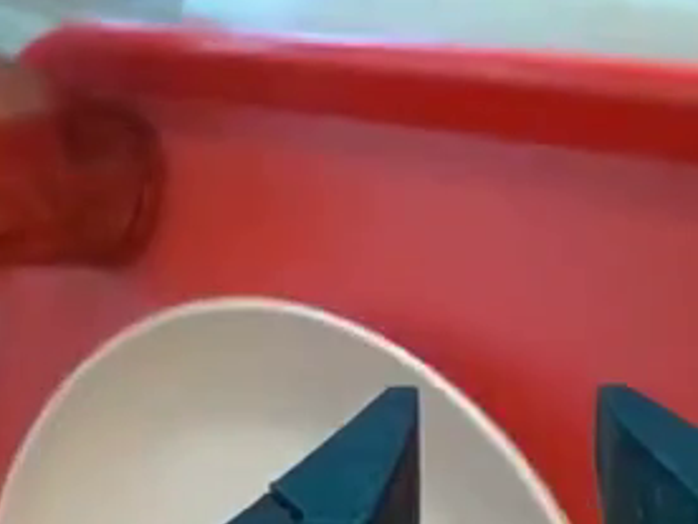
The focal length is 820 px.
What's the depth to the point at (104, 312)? ~34.9 centimetres.
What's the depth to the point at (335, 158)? ~28.7 centimetres.
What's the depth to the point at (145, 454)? ~31.2 centimetres.
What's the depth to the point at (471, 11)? ~26.2 centimetres.
